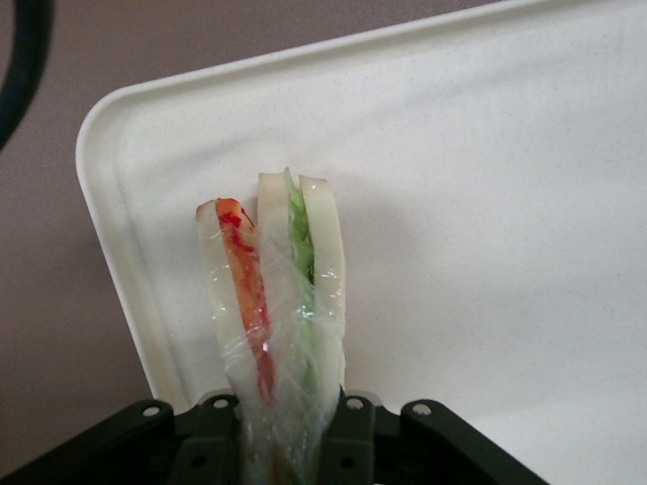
Going by depth from the camera, is point [100, 16] the nearer one relative to point [23, 404]?
A: No
B: Yes

B

Going by depth from the camera, is point [184, 450] the nearer one relative to point [146, 253]?
A: Yes
B: No

A

Going by depth from the camera, is point [63, 213] the nearer one relative to point [340, 448]?
A: Yes
B: No

B

Give me the range from the camera to point [533, 448].
A: 105 mm
B: 205 mm

B

